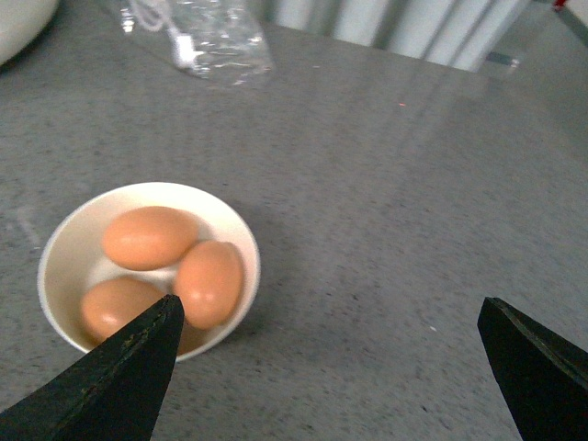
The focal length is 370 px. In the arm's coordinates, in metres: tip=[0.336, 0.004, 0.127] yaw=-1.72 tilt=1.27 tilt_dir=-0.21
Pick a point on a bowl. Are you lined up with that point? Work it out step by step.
Bowl: at (74, 264)
Where the gripper would land if lowered vertically: (255, 435)
Error right in the picture ≈ -0.118 m
Error up in the picture ≈ 0.075 m
Picture right, in the arm's axes = (cos(yaw), sin(yaw)) = (cos(-1.72), sin(-1.72)) = (-0.149, -0.989)
Picture up, in the arm's axes = (-sin(yaw), cos(yaw)) = (0.989, -0.149)
Move = error right × picture right + error up × picture up = -0.118 × (-0.149, -0.989) + 0.075 × (0.989, -0.149) = (0.092, 0.106) m
New position = tip + move = (0.336, 0.004) + (0.092, 0.106) = (0.428, 0.110) m
Distance to move = √(0.092² + 0.106²) = 0.140 m
Lined up (within 0.02 m)? 0.140 ≥ 0.02, so no
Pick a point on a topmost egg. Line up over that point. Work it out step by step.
Topmost egg: at (148, 238)
Where the gripper would land if lowered vertically: (255, 435)
Error right in the picture ≈ -0.080 m
Error up in the picture ≈ 0.093 m
Picture right, in the arm's axes = (cos(yaw), sin(yaw)) = (cos(-1.72), sin(-1.72)) = (-0.149, -0.989)
Picture up, in the arm's axes = (-sin(yaw), cos(yaw)) = (0.989, -0.149)
Move = error right × picture right + error up × picture up = -0.080 × (-0.149, -0.989) + 0.093 × (0.989, -0.149) = (0.104, 0.065) m
New position = tip + move = (0.336, 0.004) + (0.104, 0.065) = (0.440, 0.069) m
Distance to move = √(0.104² + 0.065²) = 0.123 m
Lined up to begin with (within 0.02 m)? 0.123 ≥ 0.02, so no
